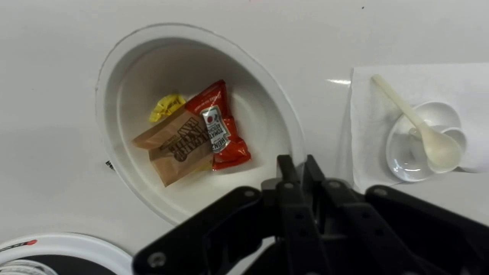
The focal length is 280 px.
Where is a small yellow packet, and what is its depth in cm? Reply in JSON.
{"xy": [172, 101], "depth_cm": 23.3}
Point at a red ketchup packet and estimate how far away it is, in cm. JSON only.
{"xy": [208, 105], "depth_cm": 22.8}
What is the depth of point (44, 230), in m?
0.351
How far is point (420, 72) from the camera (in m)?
0.373
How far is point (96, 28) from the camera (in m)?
0.296
